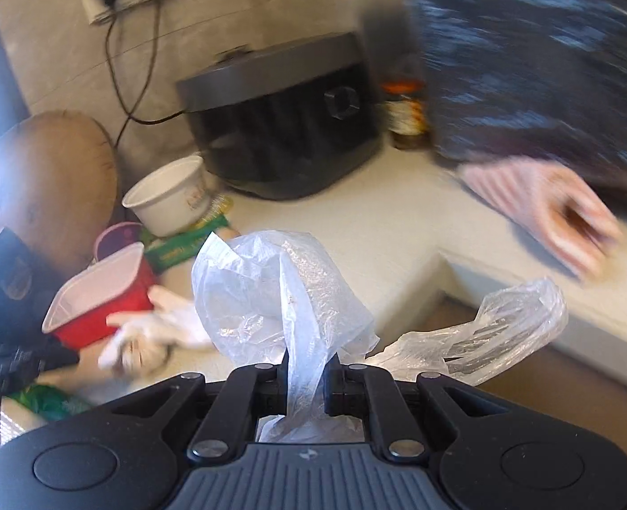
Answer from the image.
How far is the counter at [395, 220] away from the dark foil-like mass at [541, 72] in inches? ~9.7 inches
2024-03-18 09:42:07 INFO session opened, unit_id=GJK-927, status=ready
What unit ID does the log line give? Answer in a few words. GJK-927
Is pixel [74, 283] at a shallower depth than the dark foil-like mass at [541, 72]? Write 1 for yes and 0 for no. 0
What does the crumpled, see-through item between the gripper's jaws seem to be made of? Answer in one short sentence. It seems to be made of thin, translucent plastic.
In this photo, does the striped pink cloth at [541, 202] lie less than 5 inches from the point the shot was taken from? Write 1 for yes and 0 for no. 0
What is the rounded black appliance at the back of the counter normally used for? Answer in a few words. Cooking food, such as rice
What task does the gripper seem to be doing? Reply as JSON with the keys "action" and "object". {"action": "holding or moving", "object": "thin plastic bag"}
